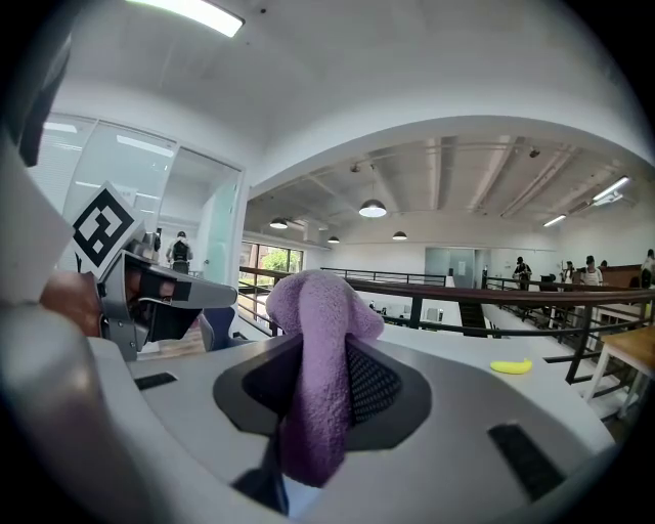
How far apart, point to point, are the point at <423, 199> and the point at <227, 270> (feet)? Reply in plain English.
I get 21.2 ft.

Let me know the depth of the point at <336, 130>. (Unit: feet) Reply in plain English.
Around 4.6 ft.

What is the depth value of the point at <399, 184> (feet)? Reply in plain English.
I'd estimate 14.9 ft.

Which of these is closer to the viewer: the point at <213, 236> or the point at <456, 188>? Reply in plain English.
Should be the point at <213, 236>.

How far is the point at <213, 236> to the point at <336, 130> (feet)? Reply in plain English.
Straight line: 7.5 ft.

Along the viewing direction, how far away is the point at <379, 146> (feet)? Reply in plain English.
Somewhere near 4.2 ft.

